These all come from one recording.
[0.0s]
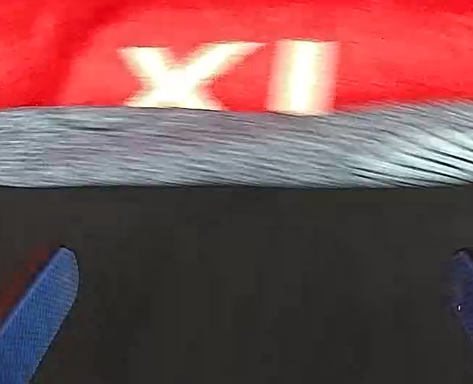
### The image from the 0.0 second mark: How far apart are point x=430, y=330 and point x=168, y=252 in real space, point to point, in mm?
117 mm

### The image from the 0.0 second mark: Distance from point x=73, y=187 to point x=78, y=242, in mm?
27 mm

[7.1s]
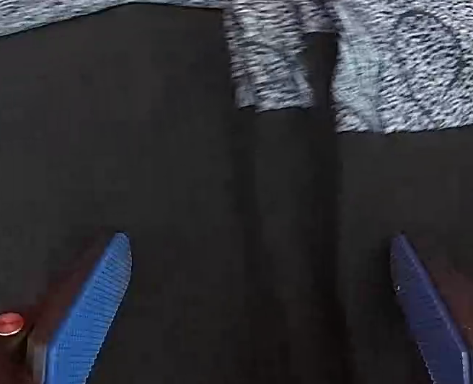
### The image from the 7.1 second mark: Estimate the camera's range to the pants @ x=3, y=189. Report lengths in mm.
142 mm

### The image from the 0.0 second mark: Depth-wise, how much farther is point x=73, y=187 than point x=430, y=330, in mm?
36 mm

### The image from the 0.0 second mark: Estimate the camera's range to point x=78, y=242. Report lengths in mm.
198 mm

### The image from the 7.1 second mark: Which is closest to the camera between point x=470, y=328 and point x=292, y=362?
point x=470, y=328

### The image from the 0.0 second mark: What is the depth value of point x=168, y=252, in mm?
192 mm

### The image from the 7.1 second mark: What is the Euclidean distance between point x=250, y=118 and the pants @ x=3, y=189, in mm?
90 mm

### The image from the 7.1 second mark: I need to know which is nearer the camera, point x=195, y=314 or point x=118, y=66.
point x=195, y=314

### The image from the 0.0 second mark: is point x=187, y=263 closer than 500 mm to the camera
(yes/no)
yes

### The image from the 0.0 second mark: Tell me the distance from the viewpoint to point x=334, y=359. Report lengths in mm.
172 mm

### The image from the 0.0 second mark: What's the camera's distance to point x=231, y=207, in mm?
194 mm

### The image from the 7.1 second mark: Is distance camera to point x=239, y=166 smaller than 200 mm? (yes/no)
yes

